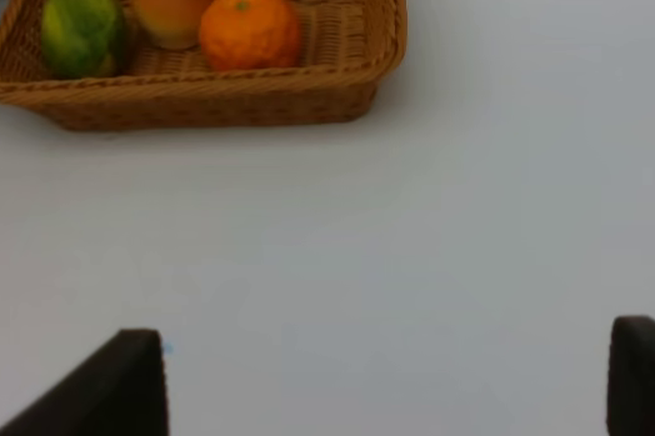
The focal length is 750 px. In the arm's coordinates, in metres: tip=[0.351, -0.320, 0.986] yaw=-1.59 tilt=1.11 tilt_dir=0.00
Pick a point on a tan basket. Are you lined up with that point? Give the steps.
Tan basket: at (210, 103)
Spot straight below the gripper: below the picture
Gap right in the picture ~ -0.117 m
Gap up in the picture ~ 0.324 m
Picture right, in the arm's axes = (cos(yaw), sin(yaw)) = (cos(-1.59), sin(-1.59)) = (-0.019, -1.000)
Picture up, in the arm's axes = (-sin(yaw), cos(yaw)) = (1.000, -0.019)
Move = gap right * picture right + gap up * picture up = -0.117 * (-0.019, -1.000) + 0.324 * (1.000, -0.019) = (0.326, 0.111) m
Goal = tip + move = (0.351, -0.320) + (0.326, 0.111) = (0.677, -0.209) m
Length of the move = sqrt(0.326**2 + 0.111**2) = 0.344 m
Lined up (within 0.02 m)? 0.344 >= 0.02, so no
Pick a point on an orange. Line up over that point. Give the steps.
Orange: at (250, 29)
Spot straight below the gripper: below the picture
Gap right in the picture ~ -0.090 m
Gap up in the picture ~ 0.372 m
Picture right, in the arm's axes = (cos(yaw), sin(yaw)) = (cos(-1.59), sin(-1.59)) = (-0.019, -1.000)
Picture up, in the arm's axes = (-sin(yaw), cos(yaw)) = (1.000, -0.019)
Move = gap right * picture right + gap up * picture up = -0.090 * (-0.019, -1.000) + 0.372 * (1.000, -0.019) = (0.374, 0.083) m
Goal = tip + move = (0.351, -0.320) + (0.374, 0.083) = (0.725, -0.237) m
Length of the move = sqrt(0.374**2 + 0.083**2) = 0.383 m
Lined up before moving (within 0.02 m)? 0.383 >= 0.02, so no
